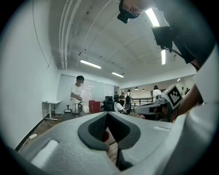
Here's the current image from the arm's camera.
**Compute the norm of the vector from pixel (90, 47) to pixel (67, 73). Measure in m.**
roughly 2.188 m

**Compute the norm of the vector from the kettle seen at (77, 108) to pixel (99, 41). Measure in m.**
roughly 3.074 m

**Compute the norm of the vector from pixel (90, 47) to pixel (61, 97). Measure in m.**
roughly 3.391 m

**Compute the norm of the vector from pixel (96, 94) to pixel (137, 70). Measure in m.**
roughly 4.456 m

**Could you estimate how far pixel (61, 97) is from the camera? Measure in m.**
2.446 m from the camera.

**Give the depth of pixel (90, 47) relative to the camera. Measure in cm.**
The depth is 249.2 cm.

